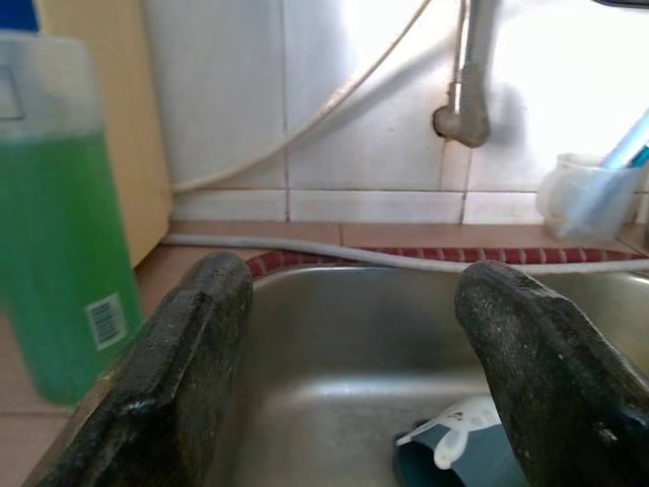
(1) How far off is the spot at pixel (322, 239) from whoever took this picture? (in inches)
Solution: 15.8 inches
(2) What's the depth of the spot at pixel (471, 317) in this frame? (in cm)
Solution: 9.8 centimetres
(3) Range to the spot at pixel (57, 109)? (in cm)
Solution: 16.3 centimetres
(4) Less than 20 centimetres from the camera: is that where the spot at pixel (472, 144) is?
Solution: no
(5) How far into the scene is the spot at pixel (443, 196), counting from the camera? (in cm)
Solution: 43.5 centimetres
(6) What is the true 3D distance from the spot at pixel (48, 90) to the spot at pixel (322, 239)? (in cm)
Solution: 27.0 centimetres
